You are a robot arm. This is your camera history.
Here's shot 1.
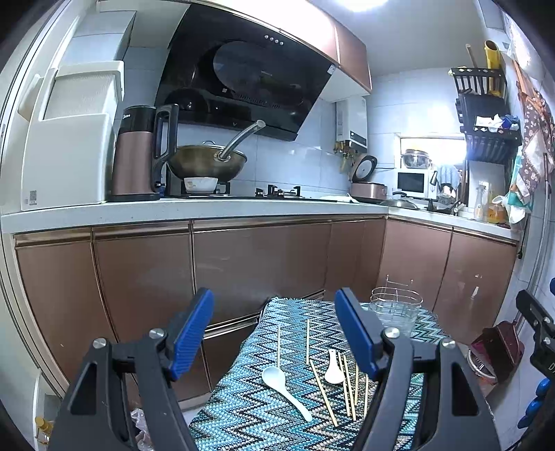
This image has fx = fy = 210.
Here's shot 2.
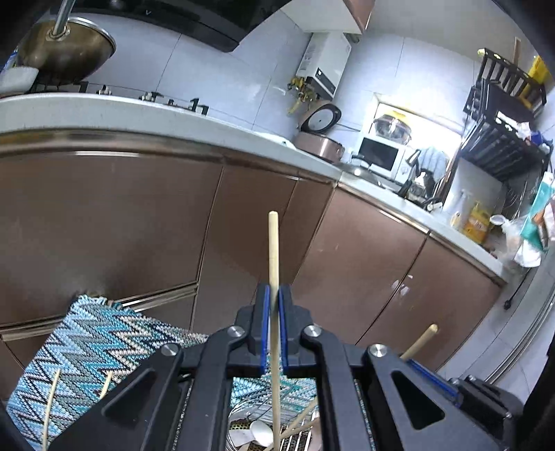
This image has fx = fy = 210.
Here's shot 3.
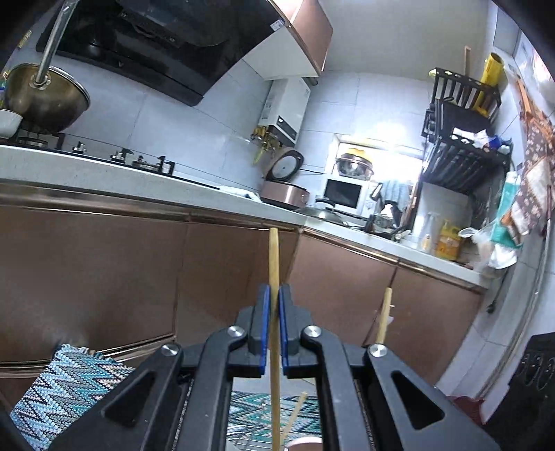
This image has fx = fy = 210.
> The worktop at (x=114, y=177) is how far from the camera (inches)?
10.2
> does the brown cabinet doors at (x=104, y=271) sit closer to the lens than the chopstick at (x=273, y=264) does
no
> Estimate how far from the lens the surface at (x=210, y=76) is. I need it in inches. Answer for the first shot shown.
28.3
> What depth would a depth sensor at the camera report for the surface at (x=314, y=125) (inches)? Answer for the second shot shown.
50.1
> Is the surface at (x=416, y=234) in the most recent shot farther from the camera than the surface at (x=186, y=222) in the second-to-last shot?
yes
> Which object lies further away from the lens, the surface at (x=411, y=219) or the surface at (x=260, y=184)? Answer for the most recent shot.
surface at (x=260, y=184)
